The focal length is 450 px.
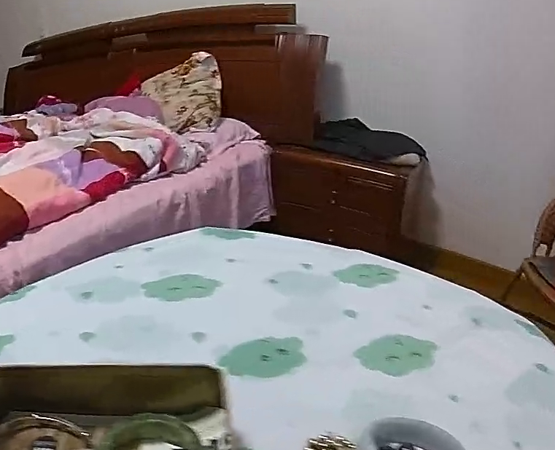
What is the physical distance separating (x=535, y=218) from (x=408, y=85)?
74.7 centimetres

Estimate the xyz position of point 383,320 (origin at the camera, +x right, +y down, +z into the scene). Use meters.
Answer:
(0.094, 0.078, 0.378)

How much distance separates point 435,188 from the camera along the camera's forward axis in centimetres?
188.3

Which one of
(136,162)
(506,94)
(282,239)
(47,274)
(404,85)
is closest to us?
(282,239)

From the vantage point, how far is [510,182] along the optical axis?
5.673 feet

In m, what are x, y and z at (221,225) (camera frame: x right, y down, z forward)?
(-0.182, 0.002, 1.473)

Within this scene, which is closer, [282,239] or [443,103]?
[282,239]

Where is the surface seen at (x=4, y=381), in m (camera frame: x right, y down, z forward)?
(-0.166, 0.090, 0.224)

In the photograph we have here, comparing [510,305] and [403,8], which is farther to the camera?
[403,8]

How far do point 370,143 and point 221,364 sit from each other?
1.539 metres

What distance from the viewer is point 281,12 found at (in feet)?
5.856

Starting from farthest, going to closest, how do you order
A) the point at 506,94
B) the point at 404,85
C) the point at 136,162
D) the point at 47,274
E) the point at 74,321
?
the point at 404,85 > the point at 506,94 > the point at 136,162 > the point at 47,274 > the point at 74,321

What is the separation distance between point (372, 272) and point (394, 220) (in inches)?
46.68

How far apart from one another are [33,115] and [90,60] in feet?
2.198

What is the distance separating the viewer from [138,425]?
0.759 feet

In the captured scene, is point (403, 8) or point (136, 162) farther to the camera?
point (403, 8)

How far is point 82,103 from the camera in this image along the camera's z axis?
2.187 metres

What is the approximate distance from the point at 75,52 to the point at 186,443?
8.476ft

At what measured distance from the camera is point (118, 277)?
1.351 feet

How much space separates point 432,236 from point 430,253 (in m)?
0.078

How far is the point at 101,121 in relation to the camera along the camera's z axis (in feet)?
4.822

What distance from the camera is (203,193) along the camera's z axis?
137.8 centimetres

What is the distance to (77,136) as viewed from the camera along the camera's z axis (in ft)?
4.568
